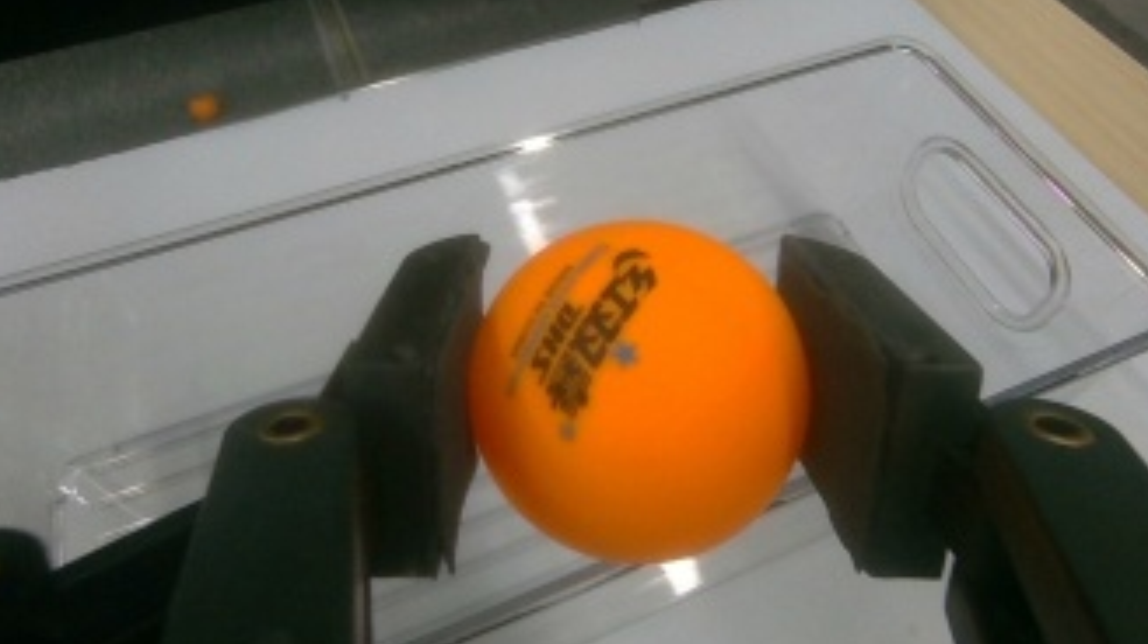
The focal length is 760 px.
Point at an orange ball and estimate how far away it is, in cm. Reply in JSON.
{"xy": [638, 358], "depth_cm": 7.5}
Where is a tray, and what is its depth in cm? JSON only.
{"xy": [36, 393], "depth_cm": 18.1}
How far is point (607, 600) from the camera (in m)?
0.188
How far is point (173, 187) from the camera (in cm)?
26.4
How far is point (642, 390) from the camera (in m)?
0.074
